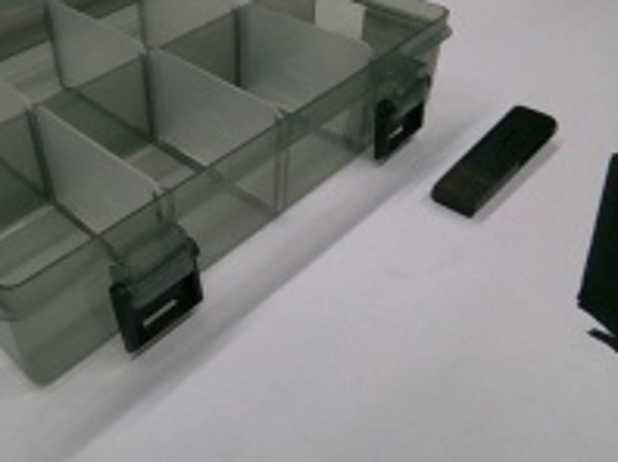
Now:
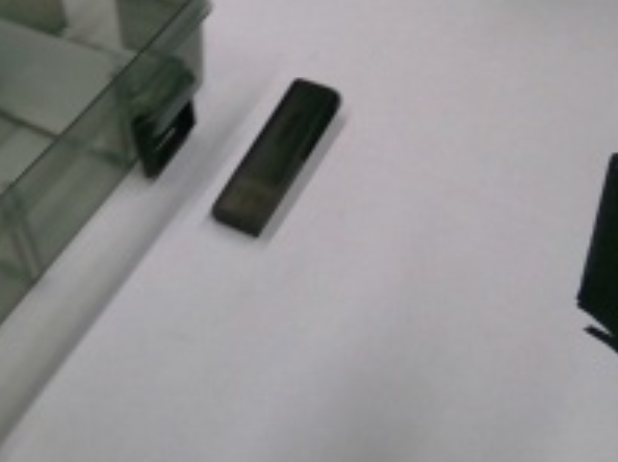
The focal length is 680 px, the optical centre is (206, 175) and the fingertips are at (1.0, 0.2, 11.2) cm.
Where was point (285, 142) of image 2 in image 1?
[504, 148]
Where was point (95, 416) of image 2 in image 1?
[321, 315]
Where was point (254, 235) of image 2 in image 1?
[467, 216]
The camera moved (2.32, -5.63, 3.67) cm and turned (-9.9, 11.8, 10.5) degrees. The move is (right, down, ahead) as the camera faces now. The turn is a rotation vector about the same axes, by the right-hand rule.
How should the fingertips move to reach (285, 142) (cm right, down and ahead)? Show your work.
Match in image 1: (504, 148)
Lens distortion: small
With the camera's turn undone = (504, 148) rotated by (9.9, -11.8, -10.5) degrees = (335, -6)
Parallax in y = -6 - 142 = -148 px
Pixels from centre = -6 - 175 = -181 px
Depth = (focal length × move down - pixels from centre × move ahead) / parallax = (680 × (-5.63) - (-181) × 3.67) / (-148) = (-3828.4 - (-664.27)) / (-148) = -3164.13 / (-148) = 21.4 cm
Right of the camera = (x - centre x) × depth / focal length = (285 - 206) × 21.4 / 680 = 2.5 cm
Down from the camera = (y - centre y) × depth / focal length = (142 - 175) × 21.4 / 680 = -1.0 cm
Offset = (right, down, depth) - fingertips = (2.5, -1.0, 21.4) - (1.0, 0.2, 11.2) = (1.5, -1.2, 10.2) cm
Between the fingers? no
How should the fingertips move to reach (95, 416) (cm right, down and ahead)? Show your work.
Match in image 1: (321, 315)
Lens distortion: small
With the camera's turn undone = (321, 315) rotated by (9.9, -11.8, -10.5) degrees = (192, 185)
Parallax in y = 185 - 416 = -231 px
Pixels from centre = 185 - 175 = 10 px
Depth = (focal length × move down - pixels from centre × move ahead) / parallax = (680 × (-5.63) - 10 × 3.67) / (-231) = (-3828.4 - 36.7) / (-231) = -3865.1 / (-231) = 16.7 cm
Right of the camera = (x - centre x) × depth / focal length = (95 - 206) × 16.7 / 680 = -2.7 cm
Down from the camera = (y - centre y) × depth / focal length = (416 - 175) × 16.7 / 680 = 5.9 cm
Offset = (right, down, depth) - fingertips = (-2.7, 5.9, 16.7) - (1.0, 0.2, 11.2) = (-3.7, 5.7, 5.5) cm
Between the fingers? no
